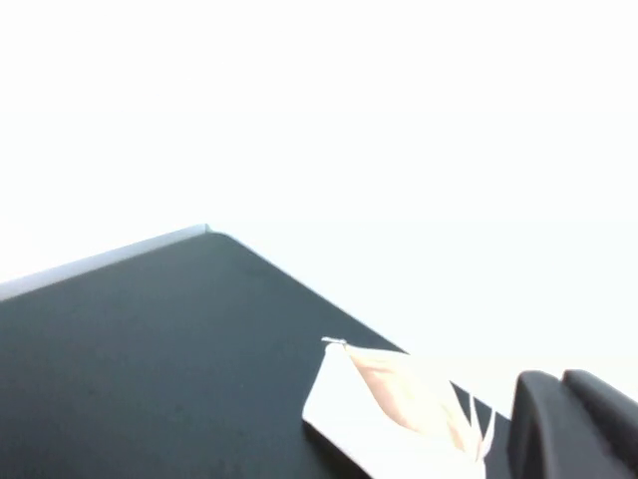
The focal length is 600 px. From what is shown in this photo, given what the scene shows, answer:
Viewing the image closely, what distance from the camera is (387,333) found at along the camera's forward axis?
0.806 metres

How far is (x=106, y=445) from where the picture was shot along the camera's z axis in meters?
0.588

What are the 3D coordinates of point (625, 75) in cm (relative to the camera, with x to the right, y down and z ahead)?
(28.9, -16.6, 57.2)

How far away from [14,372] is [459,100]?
1.860ft

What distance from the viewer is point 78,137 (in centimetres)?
88.1

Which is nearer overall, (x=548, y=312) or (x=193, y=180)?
(x=548, y=312)

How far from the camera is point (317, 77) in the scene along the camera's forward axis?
30.97 inches

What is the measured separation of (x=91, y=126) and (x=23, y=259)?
0.214m

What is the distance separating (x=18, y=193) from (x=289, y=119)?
0.392 m

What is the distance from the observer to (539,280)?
0.679 metres

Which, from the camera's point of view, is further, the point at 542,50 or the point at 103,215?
the point at 103,215

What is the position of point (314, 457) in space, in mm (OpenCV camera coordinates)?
(-3, 205, 606)

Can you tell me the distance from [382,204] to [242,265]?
0.231m

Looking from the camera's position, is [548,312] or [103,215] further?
[103,215]

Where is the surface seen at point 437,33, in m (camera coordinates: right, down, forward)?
(0.133, -0.242, 0.674)

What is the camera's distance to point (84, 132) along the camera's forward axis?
885 mm

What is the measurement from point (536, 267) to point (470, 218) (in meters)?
0.093

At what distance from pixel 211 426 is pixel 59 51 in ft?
1.768

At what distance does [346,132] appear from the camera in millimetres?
785

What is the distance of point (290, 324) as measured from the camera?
2.555 feet

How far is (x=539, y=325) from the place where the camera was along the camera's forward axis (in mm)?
696
